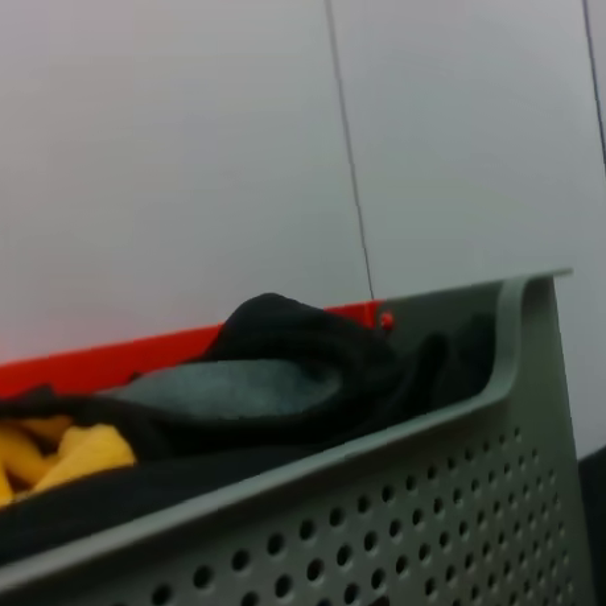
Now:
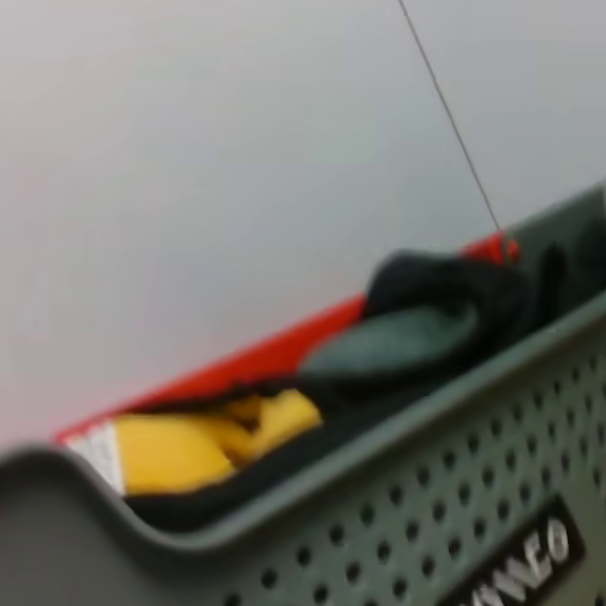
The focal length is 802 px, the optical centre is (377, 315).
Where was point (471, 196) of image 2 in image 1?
[354, 256]
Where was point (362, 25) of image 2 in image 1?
[286, 55]
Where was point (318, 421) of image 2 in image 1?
[131, 462]
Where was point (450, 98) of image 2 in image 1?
[357, 154]
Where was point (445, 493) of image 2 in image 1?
[261, 582]
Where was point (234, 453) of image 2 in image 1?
[17, 477]
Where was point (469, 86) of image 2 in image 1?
[377, 148]
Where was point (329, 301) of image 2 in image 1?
[178, 326]
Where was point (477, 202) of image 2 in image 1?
[358, 264]
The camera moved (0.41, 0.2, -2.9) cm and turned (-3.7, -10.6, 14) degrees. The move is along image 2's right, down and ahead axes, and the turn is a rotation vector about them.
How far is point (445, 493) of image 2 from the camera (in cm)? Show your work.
In image 1: (261, 582)
Lens distortion: small
Without the rotation = (261, 582) rotated by (3.7, 10.6, -14) degrees = (470, 527)
Parallax in y = 527 - 493 = 34 px
Pixels from centre = 527 - 315 = 212 px
Depth = (focal length × move down - pixels from centre × move ahead) / parallax = (802 × 0.2 - 212 × (-2.9)) / 34 = (160.4 - (-614.8)) / 34 = 775.2 / 34 = 22.8 cm
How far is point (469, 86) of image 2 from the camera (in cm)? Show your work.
In image 1: (377, 148)
Lens distortion: small
Without the rotation = (377, 148) rotated by (3.7, 10.6, -14) degrees = (478, 78)
Parallax in x = 478 - 469 = 9 px, too small to triangulate
Estimated depth ≈ 56.7 cm
